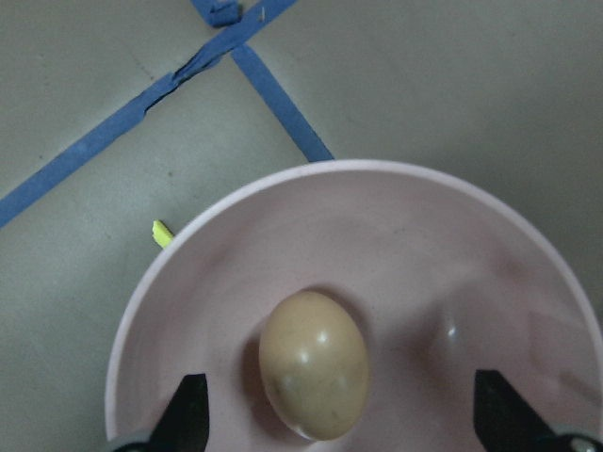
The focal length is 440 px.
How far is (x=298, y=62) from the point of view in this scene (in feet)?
0.631

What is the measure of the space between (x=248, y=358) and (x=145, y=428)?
56mm

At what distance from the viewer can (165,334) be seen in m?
0.151

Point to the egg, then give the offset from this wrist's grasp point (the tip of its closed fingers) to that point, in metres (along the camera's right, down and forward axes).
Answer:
[313,376], offset (-0.009, -0.002, 0.002)

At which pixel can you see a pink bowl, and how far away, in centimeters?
(424,234), 16.3 centimeters

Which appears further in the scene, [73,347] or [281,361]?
[73,347]

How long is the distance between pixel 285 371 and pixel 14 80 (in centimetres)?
17.2

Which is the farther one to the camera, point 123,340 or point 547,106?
point 547,106

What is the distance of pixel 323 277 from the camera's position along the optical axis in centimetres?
18.8

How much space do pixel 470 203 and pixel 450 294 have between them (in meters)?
0.055

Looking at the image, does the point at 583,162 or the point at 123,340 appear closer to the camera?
the point at 123,340

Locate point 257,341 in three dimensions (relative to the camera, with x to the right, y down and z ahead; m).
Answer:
(-0.020, 0.049, 0.189)

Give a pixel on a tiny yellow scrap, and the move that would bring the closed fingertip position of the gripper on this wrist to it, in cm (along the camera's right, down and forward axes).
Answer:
[164,233], offset (-7.4, -5.5, 3.4)

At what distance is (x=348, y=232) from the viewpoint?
0.177 m

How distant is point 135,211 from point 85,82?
61 millimetres

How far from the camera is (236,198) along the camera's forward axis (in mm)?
124

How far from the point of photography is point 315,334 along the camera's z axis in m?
0.164

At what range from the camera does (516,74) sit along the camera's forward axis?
193 millimetres

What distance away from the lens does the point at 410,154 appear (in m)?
0.195

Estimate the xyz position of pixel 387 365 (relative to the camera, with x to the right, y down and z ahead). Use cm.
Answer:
(3.6, 6.0, 19.1)
